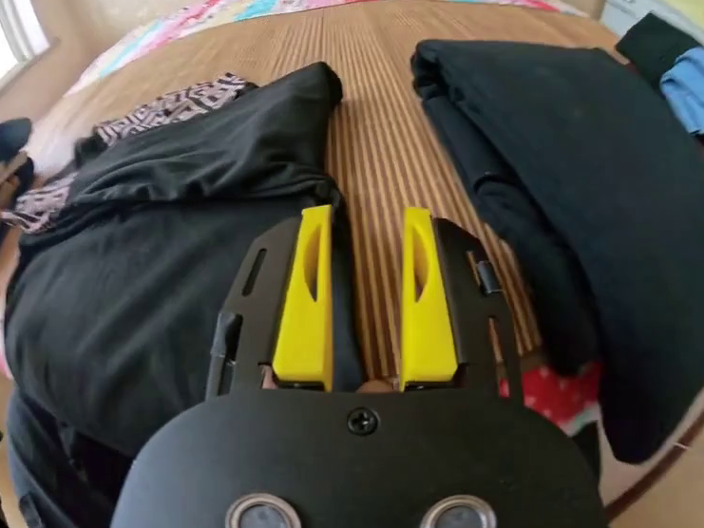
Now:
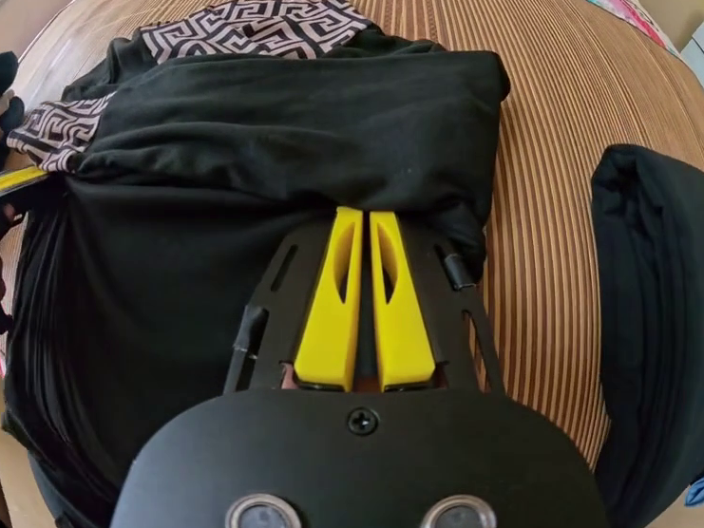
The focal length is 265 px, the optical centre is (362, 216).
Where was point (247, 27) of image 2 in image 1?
[165, 110]
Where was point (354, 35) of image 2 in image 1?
[236, 94]
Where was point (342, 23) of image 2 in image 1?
[229, 90]
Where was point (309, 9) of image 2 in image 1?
[208, 88]
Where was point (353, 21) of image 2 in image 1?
[237, 86]
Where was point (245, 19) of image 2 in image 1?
[165, 105]
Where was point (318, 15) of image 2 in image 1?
[213, 90]
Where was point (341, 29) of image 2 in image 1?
[228, 94]
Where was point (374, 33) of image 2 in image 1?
[245, 90]
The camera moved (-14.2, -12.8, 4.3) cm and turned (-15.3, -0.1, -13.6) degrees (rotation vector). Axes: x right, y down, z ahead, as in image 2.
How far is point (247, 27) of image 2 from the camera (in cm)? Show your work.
Match in image 1: (165, 110)
Lens distortion: too large to triangulate
Estimated depth ≈ 26.3 cm
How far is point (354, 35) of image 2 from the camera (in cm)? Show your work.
Match in image 1: (236, 94)
Lens distortion: too large to triangulate
Estimated depth ≈ 26.9 cm
